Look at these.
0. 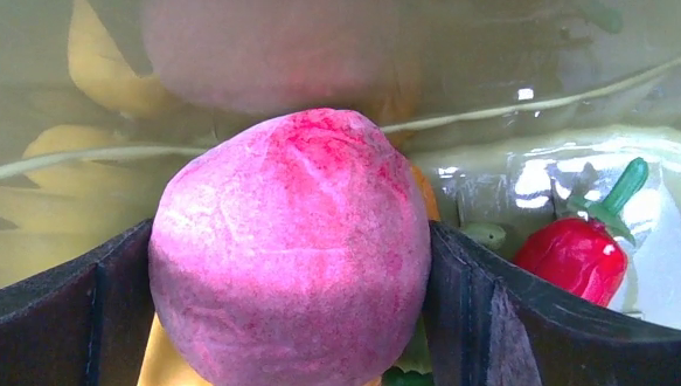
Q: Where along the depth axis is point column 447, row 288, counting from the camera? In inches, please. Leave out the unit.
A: 4.6
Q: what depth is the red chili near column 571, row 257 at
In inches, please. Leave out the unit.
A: 5.6
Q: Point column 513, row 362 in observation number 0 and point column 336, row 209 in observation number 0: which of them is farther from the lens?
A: point column 336, row 209 in observation number 0
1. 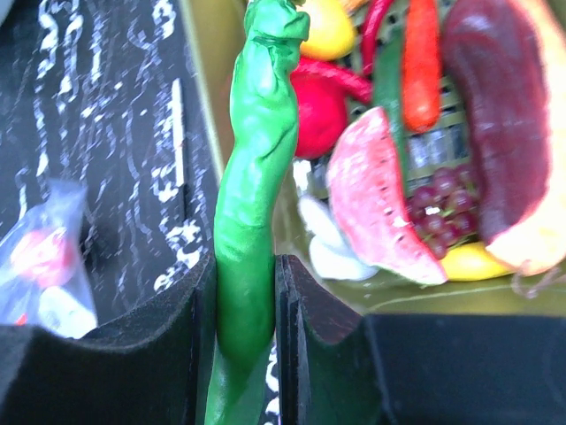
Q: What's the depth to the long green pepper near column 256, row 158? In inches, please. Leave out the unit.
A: 4.9
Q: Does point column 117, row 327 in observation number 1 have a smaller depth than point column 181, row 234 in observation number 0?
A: yes
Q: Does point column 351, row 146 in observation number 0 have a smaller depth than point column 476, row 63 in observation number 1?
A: yes
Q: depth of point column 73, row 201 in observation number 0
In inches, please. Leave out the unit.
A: 5.8
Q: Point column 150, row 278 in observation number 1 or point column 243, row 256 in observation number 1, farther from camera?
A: point column 150, row 278 in observation number 1
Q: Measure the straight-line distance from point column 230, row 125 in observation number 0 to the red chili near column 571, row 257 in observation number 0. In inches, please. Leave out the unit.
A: 3.9
